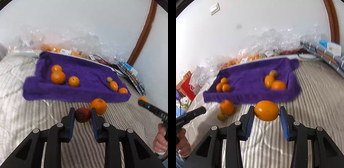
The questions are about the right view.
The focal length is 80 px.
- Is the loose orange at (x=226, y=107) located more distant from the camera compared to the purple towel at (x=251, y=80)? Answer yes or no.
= no
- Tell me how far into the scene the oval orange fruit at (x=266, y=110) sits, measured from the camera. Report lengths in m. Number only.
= 0.102
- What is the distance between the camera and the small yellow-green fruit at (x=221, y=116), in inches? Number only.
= 7.6
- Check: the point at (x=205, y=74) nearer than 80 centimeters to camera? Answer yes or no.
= yes
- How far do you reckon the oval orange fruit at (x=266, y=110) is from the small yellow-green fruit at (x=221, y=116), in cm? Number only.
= 16.0
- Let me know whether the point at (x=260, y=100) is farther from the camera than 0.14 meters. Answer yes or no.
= yes
